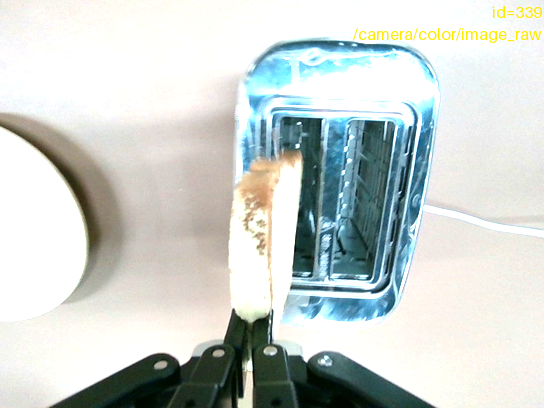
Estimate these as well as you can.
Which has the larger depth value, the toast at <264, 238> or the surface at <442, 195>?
The surface at <442, 195>
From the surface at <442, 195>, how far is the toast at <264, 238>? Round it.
~0.38 metres
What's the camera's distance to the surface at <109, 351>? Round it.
~0.56 metres
